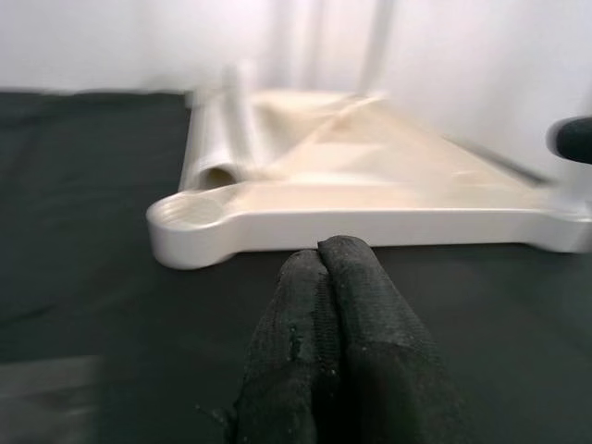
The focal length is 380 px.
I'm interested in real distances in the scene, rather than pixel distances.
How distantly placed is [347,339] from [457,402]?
0.019m

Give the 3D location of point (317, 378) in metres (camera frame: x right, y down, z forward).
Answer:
(0.003, 0.024, 0.058)

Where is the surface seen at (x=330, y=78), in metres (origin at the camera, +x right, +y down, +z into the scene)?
(0.055, -0.248, 0.647)

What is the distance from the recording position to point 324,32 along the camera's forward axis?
61.4 centimetres

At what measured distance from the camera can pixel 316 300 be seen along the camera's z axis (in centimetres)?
7.0

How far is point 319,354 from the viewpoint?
6.1cm

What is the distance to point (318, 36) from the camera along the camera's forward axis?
61.7 cm

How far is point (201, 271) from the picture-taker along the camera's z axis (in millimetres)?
230

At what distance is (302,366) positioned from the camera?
2.29 inches

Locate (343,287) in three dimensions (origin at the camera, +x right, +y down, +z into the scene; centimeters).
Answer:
(0.9, 1.2, 7.2)

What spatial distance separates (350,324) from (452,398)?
0.062ft

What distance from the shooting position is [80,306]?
19.8 centimetres

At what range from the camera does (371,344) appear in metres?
0.060

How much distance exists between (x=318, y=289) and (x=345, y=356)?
14 mm

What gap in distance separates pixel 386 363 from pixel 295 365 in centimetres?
1.4

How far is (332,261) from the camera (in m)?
0.079

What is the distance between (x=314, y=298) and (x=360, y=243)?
0.024 meters
